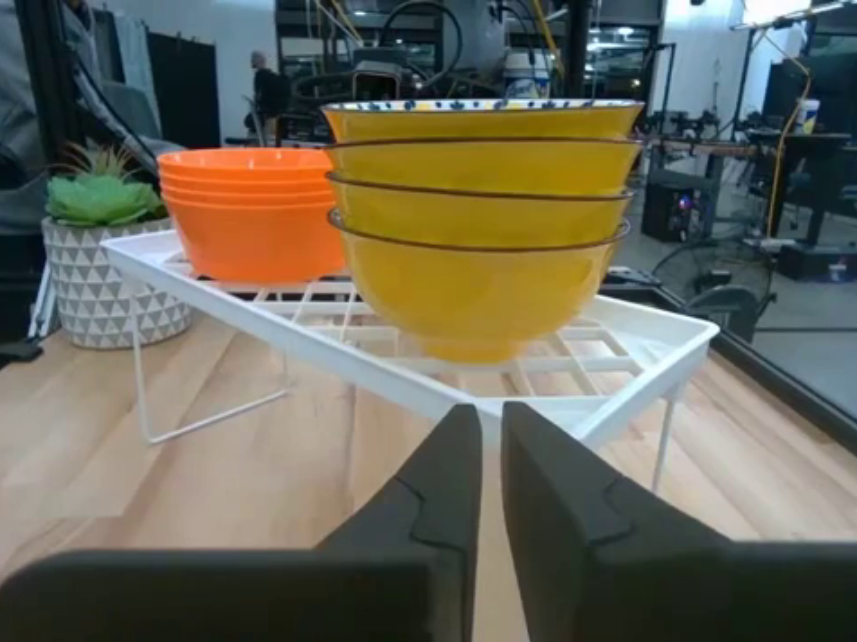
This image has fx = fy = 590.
**From this vantage point, how far off is the plain orange mini bowl located at column 191, row 196 (cm)? Leave out the unit.**
29.8

**The plain orange mini bowl located at column 191, row 196 on the left side of the tool?**
yes

